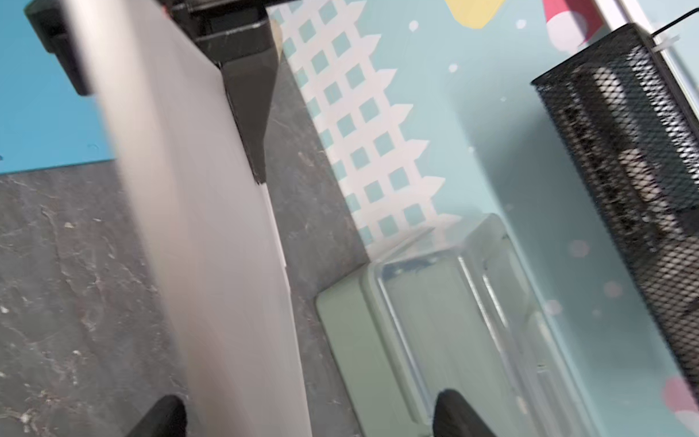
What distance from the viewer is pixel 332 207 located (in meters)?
0.64

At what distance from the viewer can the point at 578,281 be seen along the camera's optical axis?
569mm

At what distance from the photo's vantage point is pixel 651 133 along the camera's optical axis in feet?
1.18

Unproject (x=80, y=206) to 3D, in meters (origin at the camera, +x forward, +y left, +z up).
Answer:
(0.322, 0.242, 0.010)

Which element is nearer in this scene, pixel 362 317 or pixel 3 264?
pixel 3 264

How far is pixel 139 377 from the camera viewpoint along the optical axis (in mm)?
313

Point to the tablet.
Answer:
(194,229)

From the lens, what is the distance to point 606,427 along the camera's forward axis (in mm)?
578

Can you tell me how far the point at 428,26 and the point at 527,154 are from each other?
0.23m

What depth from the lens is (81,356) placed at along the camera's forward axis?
0.931 feet

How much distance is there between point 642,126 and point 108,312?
0.48m

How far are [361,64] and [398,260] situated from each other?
35.9 centimetres

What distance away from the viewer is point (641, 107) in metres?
0.36

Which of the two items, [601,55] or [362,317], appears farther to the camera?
[362,317]

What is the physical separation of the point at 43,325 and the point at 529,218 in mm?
582

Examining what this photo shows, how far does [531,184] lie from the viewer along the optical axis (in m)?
0.57

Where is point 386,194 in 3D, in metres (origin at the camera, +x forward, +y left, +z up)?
(0.677, -0.060, 0.039)

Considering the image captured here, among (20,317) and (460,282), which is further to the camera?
(460,282)
